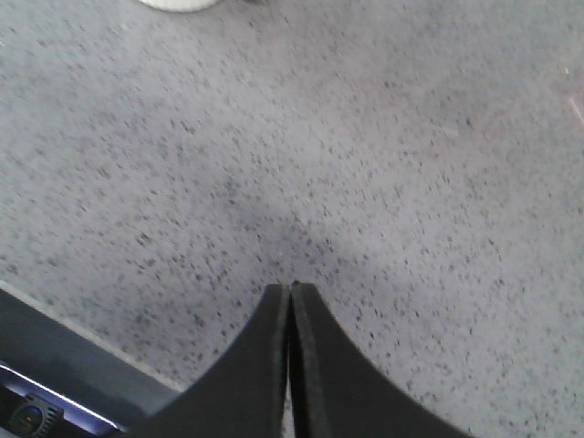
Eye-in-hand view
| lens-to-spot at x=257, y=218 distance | 24.3 centimeters. |
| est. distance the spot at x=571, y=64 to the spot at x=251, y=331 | 36.5 centimeters. |
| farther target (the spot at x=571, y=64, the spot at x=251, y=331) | The spot at x=571, y=64. |
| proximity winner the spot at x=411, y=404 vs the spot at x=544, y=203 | The spot at x=411, y=404. |
